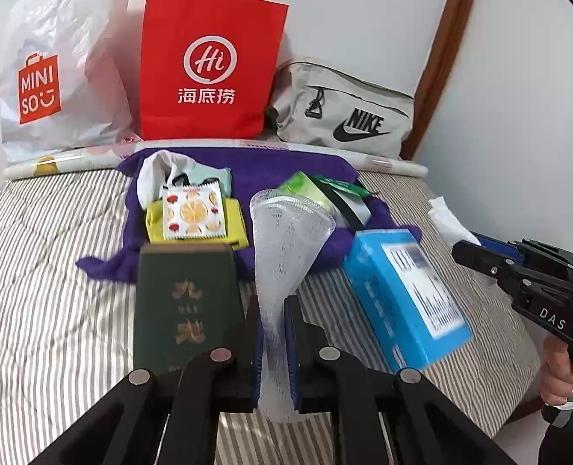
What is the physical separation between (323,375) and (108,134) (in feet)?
1.414

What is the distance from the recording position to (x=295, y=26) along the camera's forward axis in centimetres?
43.2

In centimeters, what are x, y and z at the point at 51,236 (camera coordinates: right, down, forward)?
(-28.4, 0.4, 22.4)

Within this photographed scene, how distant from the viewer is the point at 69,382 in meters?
0.135

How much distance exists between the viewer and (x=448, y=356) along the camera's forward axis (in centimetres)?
25.2

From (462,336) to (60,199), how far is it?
0.517 metres

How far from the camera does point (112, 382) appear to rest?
0.153 metres

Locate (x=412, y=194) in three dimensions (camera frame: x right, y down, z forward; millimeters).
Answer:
(276, -84, 526)

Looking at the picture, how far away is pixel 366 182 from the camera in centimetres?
49.1

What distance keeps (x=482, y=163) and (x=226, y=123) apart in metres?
0.627

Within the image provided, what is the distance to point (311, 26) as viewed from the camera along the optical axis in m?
0.440

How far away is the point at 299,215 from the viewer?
146 mm

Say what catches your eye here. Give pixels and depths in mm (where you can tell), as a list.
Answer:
- white plastic shopping bag (63, 60)
- striped bed cover (42, 282)
- blurred white label (426, 290): 237 mm
- purple fabric (277, 171): 408 mm
- yellow-green pouch (234, 222): 278 mm
- green packet (305, 190)

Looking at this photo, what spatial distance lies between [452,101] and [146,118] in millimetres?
761

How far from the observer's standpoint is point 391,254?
0.262m

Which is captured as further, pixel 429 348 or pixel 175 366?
pixel 429 348

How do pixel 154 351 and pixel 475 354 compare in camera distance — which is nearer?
pixel 154 351

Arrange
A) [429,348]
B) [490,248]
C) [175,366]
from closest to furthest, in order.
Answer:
[175,366], [490,248], [429,348]
